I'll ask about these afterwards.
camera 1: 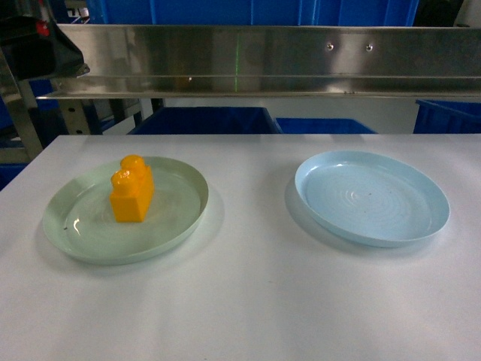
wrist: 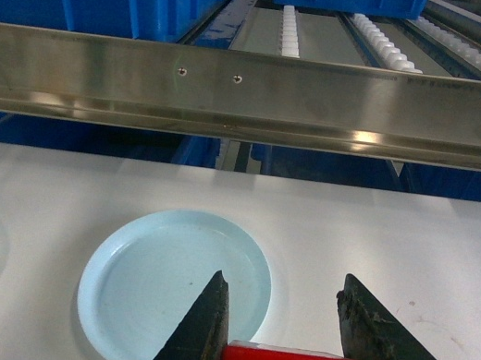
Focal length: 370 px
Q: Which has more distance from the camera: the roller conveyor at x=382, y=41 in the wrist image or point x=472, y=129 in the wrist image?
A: roller conveyor at x=382, y=41 in the wrist image
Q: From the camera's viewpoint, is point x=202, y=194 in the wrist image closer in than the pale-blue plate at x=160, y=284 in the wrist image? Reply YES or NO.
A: NO
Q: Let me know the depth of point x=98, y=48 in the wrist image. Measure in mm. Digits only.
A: 379
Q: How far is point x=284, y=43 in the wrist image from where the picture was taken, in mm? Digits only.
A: 530
